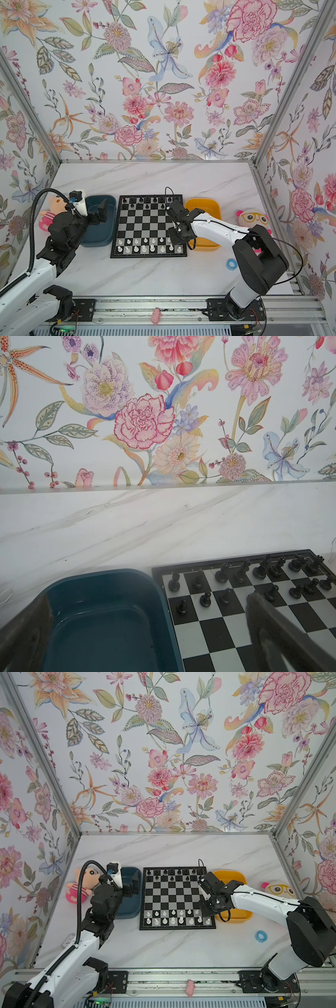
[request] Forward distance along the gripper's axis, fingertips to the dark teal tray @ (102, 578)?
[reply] Roughly 13.6cm
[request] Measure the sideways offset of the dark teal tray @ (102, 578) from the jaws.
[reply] Left: 6.2cm
